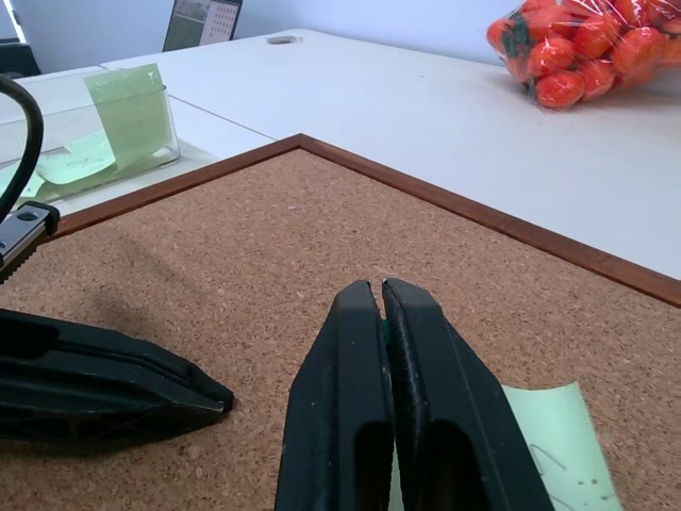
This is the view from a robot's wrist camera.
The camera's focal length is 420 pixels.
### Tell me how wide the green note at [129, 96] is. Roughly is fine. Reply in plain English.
Roughly 5 centimeters.

